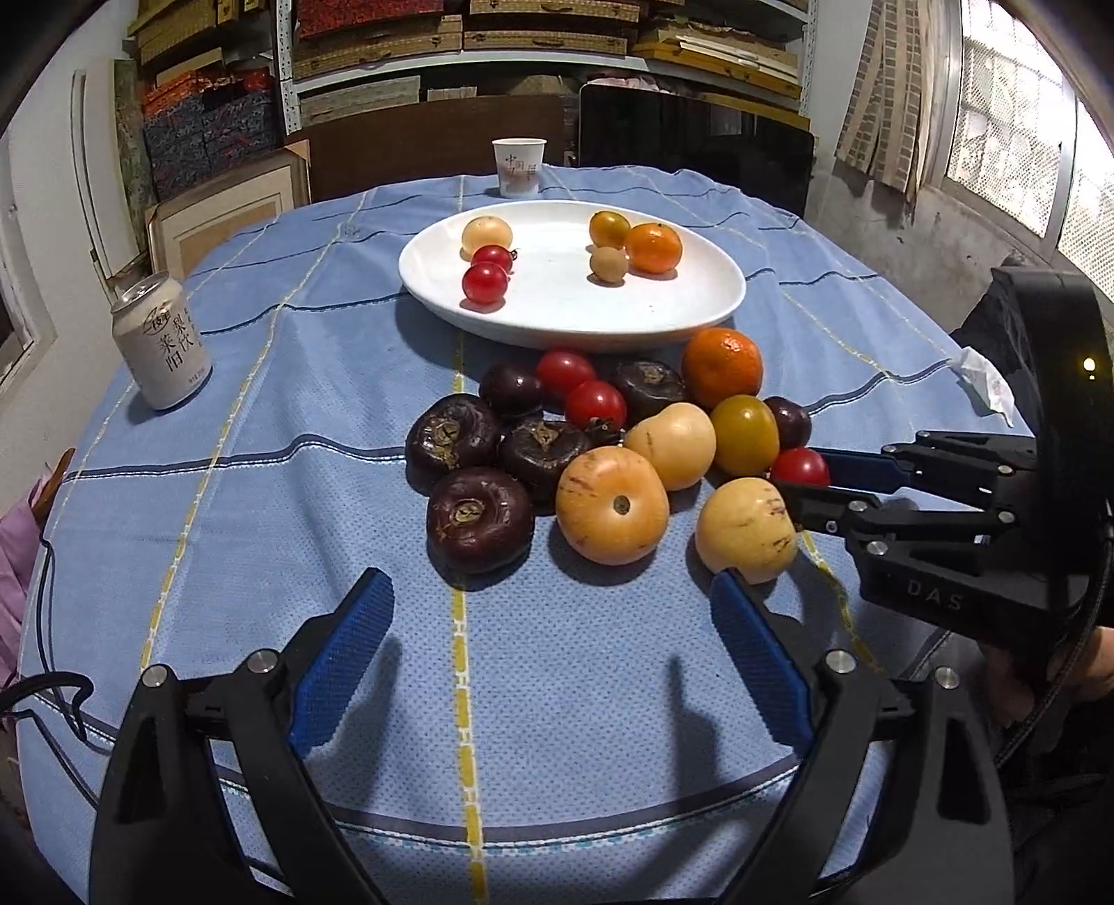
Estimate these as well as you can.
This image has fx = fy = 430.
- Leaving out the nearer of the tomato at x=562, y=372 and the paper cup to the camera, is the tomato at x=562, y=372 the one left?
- no
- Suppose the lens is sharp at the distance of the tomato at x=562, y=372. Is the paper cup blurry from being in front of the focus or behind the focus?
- behind the focus
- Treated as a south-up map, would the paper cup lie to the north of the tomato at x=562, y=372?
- no
